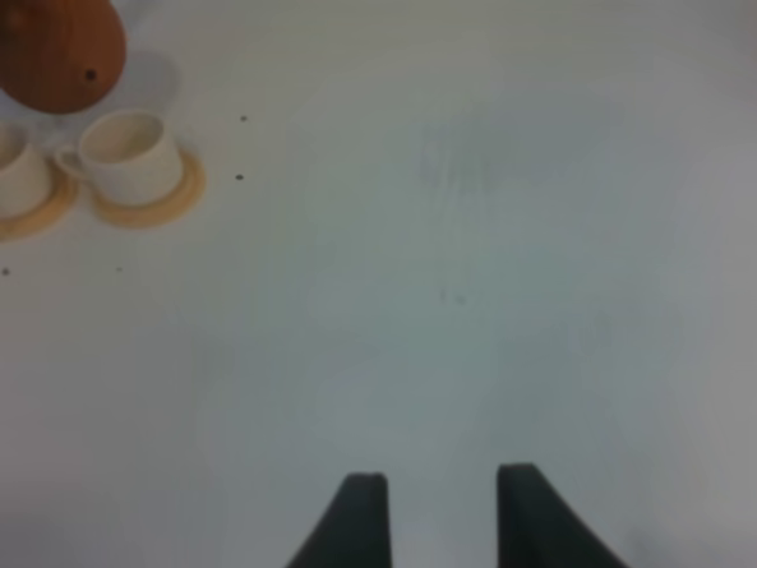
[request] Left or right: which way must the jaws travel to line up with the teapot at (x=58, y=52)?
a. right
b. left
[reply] b
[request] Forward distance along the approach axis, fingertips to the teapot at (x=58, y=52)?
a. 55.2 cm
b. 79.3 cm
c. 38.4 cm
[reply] c
